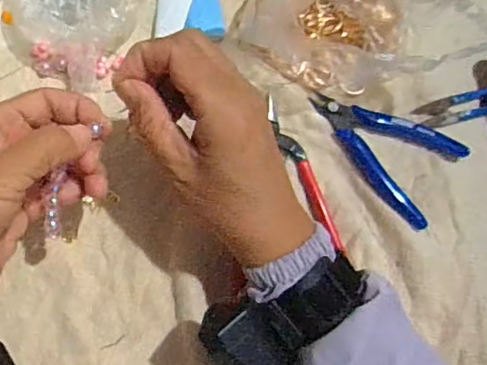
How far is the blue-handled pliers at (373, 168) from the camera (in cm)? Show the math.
Edge pixels: (310, 96), (423, 230)
Physical span across the view ≈ 12.7 cm
Span in pixels = √((423 - 310)² + (230 - 96)²) = 175 px
Focal length ≈ 520 px
Distance from the camera = focal length × physical span / span in pixels = 520 × 12.7 / 175 = 37.7 cm
